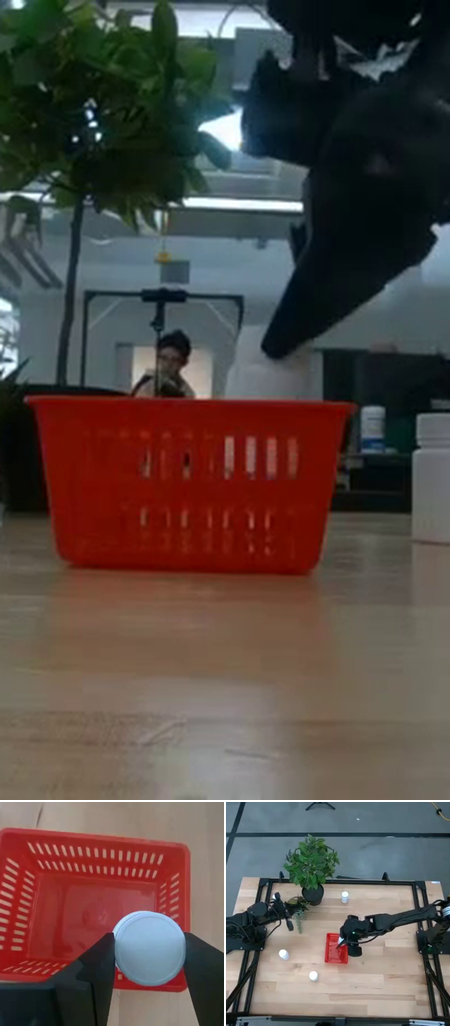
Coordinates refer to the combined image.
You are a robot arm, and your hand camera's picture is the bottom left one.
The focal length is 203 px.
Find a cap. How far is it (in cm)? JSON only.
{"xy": [116, 951], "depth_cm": 9.8}
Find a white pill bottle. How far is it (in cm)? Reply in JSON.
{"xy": [148, 948], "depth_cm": 9.7}
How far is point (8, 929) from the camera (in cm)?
16.9
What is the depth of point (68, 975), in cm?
6.3
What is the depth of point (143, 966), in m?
0.096
